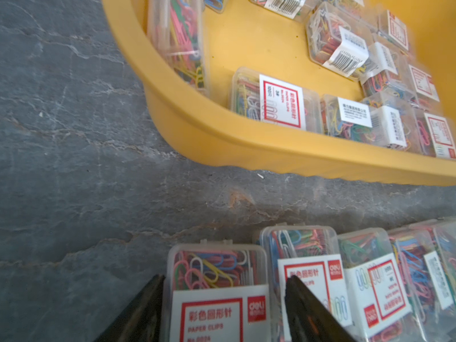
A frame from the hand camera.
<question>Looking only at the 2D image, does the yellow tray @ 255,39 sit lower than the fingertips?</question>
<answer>No.</answer>
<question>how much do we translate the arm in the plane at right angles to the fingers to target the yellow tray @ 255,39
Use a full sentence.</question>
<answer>In the plane perpendicular to the gripper's axis, the tool must move to align with the yellow tray @ 255,39 by 2.7 centimetres to the right and 11.1 centimetres up.</answer>
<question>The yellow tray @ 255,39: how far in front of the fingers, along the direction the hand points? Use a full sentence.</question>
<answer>Looking down the gripper's axis, the fingertips are behind the yellow tray @ 255,39 by 14.3 centimetres.</answer>
